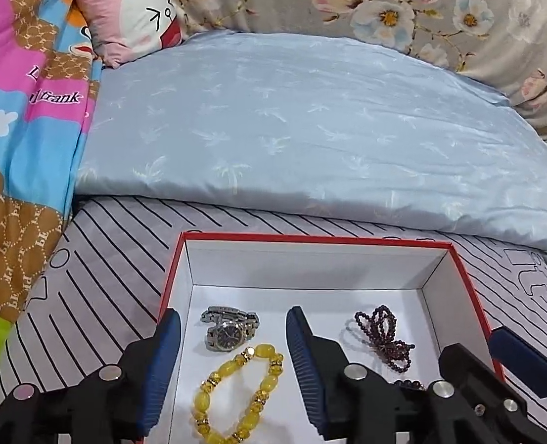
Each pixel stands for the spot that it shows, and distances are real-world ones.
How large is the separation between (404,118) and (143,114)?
17.58 inches

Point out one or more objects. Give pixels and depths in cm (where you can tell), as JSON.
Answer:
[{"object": "yellow bead bracelet", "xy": [239, 396]}, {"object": "light blue folded quilt", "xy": [306, 127], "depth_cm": 41.5}, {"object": "silver watch", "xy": [229, 330], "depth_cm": 21.1}, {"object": "small pink rabbit pillow", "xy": [128, 8], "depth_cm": 56.1}]

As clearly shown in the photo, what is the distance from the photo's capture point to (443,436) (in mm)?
50

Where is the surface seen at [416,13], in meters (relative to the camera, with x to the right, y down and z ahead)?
(0.501, -0.688, 0.754)

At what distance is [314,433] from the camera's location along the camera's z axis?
0.566 feet

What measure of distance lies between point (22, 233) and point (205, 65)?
20.65 inches

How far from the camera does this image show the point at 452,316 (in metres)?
0.22

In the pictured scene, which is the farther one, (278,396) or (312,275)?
(312,275)

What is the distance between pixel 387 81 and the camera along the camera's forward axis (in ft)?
2.26

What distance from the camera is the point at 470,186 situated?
372mm

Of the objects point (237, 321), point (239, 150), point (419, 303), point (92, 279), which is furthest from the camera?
point (239, 150)

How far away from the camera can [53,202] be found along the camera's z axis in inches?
10.83

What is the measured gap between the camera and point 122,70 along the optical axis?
1.894ft

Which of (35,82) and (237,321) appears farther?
(35,82)

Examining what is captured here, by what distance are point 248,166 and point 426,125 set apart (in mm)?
387

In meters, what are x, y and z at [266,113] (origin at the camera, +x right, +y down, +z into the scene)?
(-0.008, -0.161, 0.435)

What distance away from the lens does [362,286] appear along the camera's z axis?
0.864 ft

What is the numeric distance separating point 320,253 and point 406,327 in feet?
0.36
